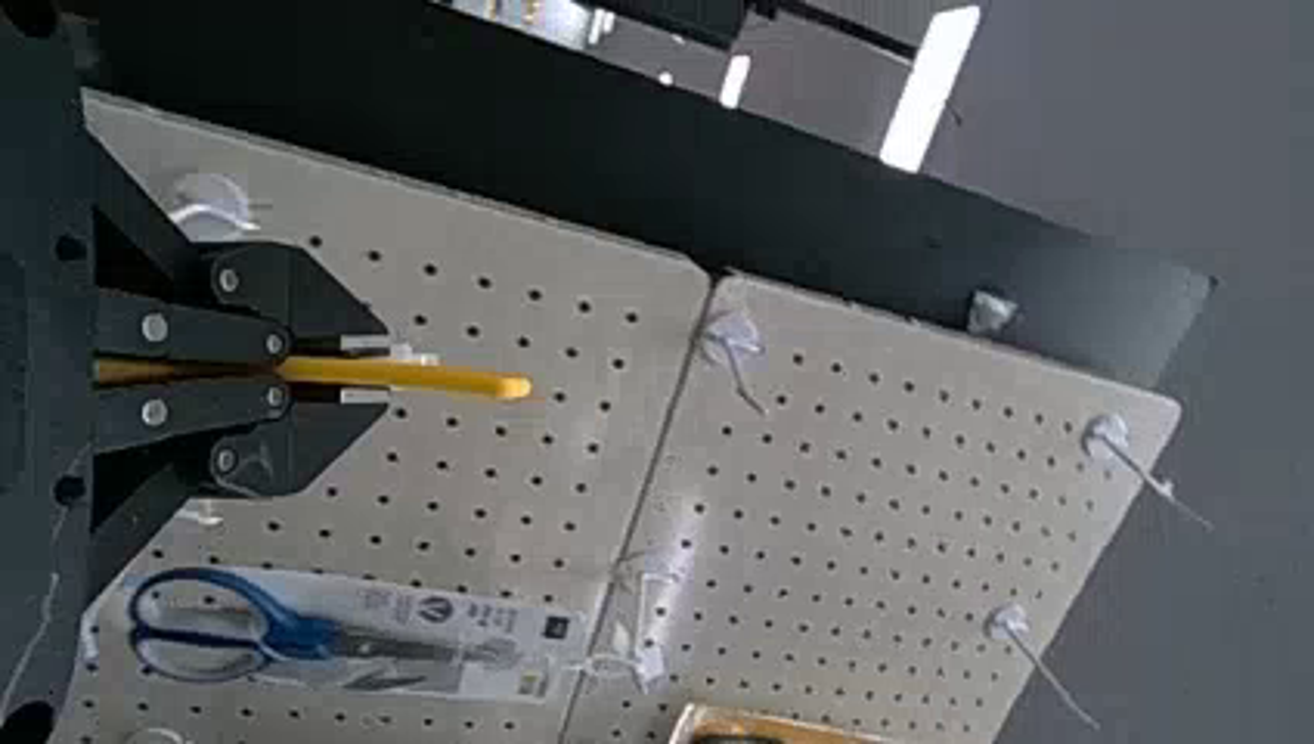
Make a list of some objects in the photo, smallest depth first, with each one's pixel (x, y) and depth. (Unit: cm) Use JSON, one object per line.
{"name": "blue scissors", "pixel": [243, 627], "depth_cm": 31.3}
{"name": "white plastic hook", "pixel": [212, 206], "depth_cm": 32.7}
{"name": "white plastic hook", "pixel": [202, 513], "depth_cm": 38.0}
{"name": "white plastic hook", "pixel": [726, 339], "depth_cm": 41.0}
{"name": "white pegboard", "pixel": [537, 500], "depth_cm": 42.6}
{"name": "white pegboard", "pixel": [844, 550], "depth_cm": 49.2}
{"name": "white plastic hook", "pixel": [1104, 438], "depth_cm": 50.6}
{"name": "white plastic hook", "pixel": [1005, 624], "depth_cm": 55.0}

